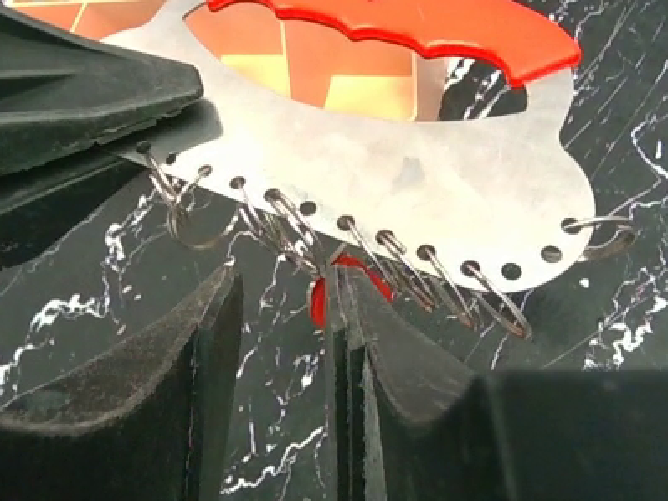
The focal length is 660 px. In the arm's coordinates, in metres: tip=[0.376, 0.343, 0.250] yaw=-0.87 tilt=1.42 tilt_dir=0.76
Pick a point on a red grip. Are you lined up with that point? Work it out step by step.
Red grip: pixel (434, 14)
Where the gripper would land if lowered straight down: (460, 448)
Error right in the picture ≈ 0.042 m (measured parallel to the ground, though from here the point appears left of the landing spot)
Error up in the picture ≈ 0.071 m
Picture right, in the arm's axes = (cos(yaw), sin(yaw)) = (cos(-0.87), sin(-0.87)) = (0.645, -0.764)
Picture up, in the arm's axes = (-sin(yaw), cos(yaw)) = (0.764, 0.645)
Move = error right × picture right + error up × picture up = 0.042 × (0.645, -0.764) + 0.071 × (0.764, 0.645) = (0.081, 0.014) m
Target = tip + move = (0.376, 0.343) + (0.081, 0.014) = (0.457, 0.357) m
Length of the move = √(0.081² + 0.014²) = 0.082 m
Lined up (within 0.02 m)? 0.082 ≥ 0.02, so no
